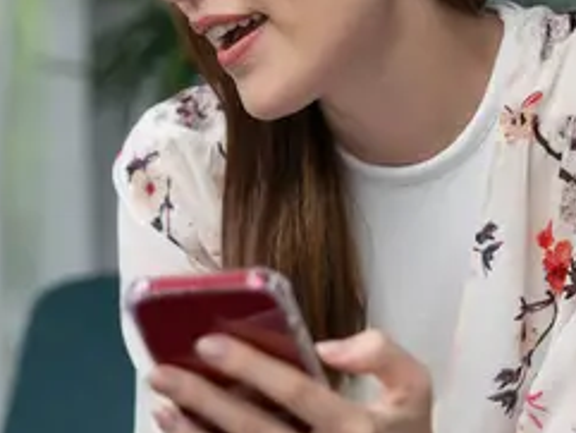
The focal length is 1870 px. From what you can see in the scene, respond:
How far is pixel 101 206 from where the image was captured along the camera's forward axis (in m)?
2.95

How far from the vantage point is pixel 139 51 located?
2.76 m

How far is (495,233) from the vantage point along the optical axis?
1.23 m

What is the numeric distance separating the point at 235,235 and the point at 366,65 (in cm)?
15

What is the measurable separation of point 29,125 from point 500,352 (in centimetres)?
176

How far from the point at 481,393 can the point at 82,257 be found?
1711 mm

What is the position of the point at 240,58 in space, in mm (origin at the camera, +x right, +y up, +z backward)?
(-29, 96, -1137)

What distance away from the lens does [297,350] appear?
808mm

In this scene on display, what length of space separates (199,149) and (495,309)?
25 cm

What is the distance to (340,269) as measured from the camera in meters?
1.27

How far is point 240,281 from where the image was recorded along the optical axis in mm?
773

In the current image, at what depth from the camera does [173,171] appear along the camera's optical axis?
4.33ft

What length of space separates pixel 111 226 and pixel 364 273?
168 centimetres

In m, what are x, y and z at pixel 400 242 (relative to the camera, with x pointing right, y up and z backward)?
(0.08, -0.02, -1.29)

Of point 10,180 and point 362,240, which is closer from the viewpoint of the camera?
point 362,240

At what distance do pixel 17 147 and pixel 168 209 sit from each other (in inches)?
63.3

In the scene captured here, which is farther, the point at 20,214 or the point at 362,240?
the point at 20,214

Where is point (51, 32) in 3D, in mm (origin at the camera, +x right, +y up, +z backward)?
(-366, 285, -2873)

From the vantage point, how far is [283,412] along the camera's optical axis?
834 millimetres

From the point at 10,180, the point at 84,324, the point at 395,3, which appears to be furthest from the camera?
the point at 10,180

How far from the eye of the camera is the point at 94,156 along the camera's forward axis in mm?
2946

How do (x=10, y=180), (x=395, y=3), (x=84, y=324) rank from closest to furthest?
(x=395, y=3), (x=84, y=324), (x=10, y=180)

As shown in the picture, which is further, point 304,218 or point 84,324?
point 84,324
